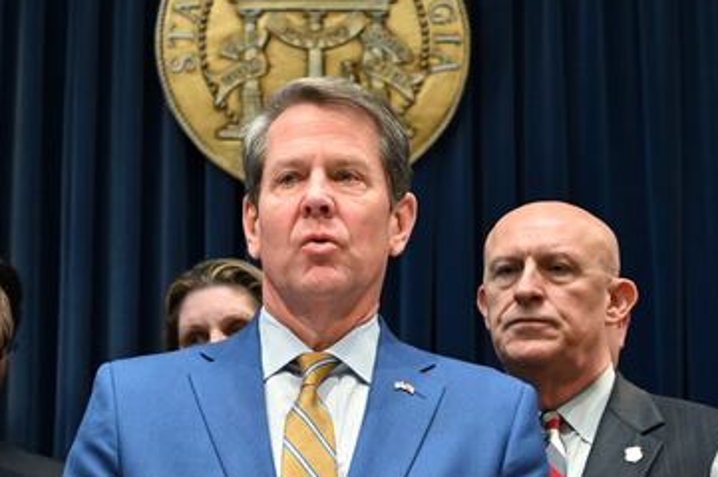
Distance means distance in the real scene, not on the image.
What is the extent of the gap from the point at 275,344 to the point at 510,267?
40.3 inches

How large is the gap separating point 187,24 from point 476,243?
102 cm

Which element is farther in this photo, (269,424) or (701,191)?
(701,191)

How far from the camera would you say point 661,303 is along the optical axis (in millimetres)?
4284

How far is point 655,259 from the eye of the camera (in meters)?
4.31

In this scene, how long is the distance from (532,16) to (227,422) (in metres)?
2.54

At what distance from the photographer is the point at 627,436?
299 cm

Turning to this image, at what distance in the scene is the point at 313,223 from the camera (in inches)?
88.4

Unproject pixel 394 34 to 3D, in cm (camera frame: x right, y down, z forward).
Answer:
(10, -58, 442)

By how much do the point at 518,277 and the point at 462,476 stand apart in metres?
1.10

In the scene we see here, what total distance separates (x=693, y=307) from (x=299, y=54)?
1298mm

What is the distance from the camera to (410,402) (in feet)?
7.29

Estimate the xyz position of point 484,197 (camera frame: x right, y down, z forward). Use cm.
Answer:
(35, -11, 440)

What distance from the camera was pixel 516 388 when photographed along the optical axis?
2276 mm

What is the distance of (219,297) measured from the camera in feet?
12.2

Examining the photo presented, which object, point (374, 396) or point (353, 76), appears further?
point (353, 76)

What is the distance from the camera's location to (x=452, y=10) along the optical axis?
14.4 ft

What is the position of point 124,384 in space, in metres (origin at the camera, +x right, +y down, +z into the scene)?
(-0.33, 0.21, 2.21)

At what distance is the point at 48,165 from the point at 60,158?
0.14 ft

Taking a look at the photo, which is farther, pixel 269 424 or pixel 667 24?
pixel 667 24

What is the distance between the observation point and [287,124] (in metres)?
2.35
